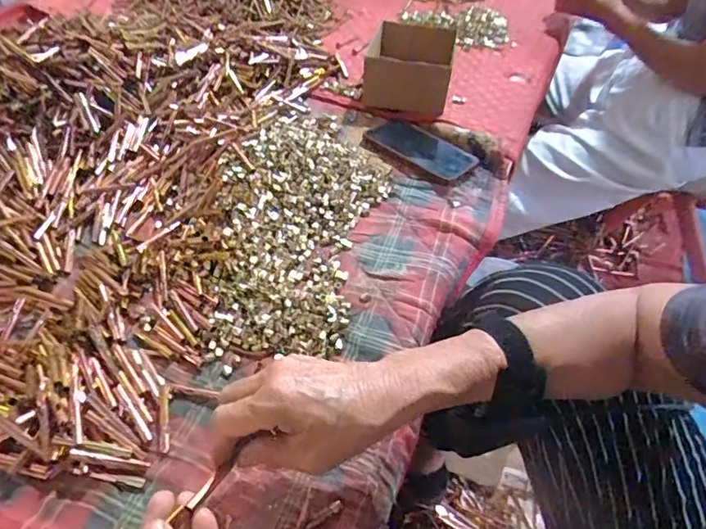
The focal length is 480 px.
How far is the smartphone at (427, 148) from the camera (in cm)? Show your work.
Edge pixels: (372, 127), (465, 176)
True size parallel to the image plane ≈ 14.5 cm
Size in the image = sqrt((465 - 372)^2 + (176 - 127)^2) = 105 px
Depth = focal length * true size / size in the image = 480 * 14.5 / 105 = 66.3 cm
